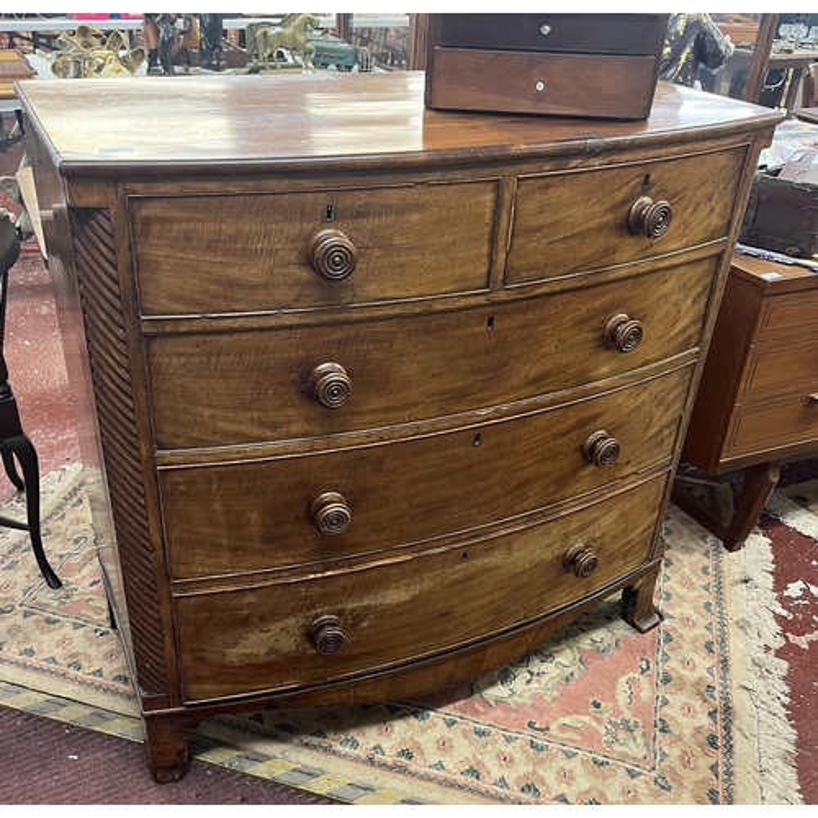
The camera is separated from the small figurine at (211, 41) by twelve feet.
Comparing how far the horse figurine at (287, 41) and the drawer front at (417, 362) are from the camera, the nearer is the drawer front.
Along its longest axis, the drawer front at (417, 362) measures three feet.
